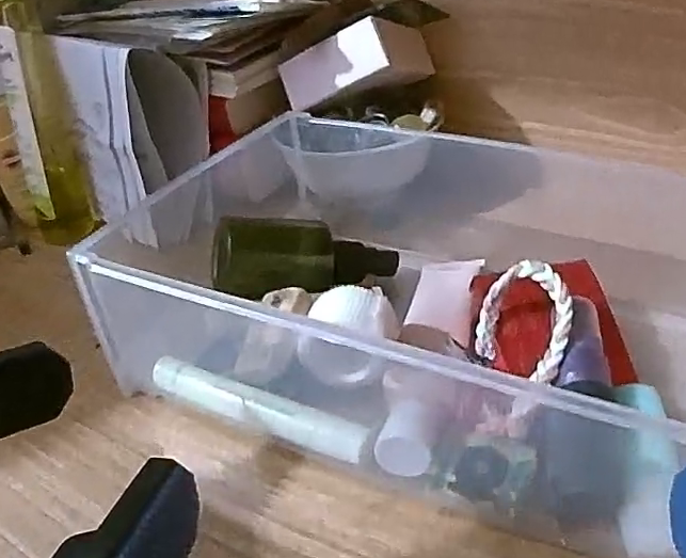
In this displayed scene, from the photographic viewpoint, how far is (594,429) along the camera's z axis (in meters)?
0.165

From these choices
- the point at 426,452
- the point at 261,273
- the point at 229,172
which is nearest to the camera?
the point at 426,452

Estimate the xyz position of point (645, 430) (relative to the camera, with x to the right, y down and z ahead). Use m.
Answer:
(0.077, 0.039, 0.153)

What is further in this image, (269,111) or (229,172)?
(269,111)

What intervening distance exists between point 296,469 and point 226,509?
0.032 m

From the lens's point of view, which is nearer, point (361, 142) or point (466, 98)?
point (361, 142)

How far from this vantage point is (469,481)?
20.8 centimetres

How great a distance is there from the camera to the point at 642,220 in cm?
28.5

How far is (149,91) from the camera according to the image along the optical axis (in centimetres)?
36.6

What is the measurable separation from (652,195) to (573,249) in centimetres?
5.2

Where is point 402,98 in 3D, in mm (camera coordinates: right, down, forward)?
(37, -117, 414)

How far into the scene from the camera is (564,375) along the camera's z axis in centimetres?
22.8

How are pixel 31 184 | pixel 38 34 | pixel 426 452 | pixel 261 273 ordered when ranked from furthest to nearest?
1. pixel 31 184
2. pixel 38 34
3. pixel 261 273
4. pixel 426 452

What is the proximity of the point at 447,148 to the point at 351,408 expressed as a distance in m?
0.157

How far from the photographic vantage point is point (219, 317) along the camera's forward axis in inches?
8.88

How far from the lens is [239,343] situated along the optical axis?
0.753ft

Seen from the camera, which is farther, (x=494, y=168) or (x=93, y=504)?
(x=494, y=168)

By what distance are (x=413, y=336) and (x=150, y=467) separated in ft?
0.621

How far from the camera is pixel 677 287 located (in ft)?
0.955

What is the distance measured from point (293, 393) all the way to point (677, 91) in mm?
291

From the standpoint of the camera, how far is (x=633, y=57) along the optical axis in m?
0.353

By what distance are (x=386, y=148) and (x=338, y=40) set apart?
3.39 inches

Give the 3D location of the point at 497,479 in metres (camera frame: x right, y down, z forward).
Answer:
(0.048, 0.064, 0.199)
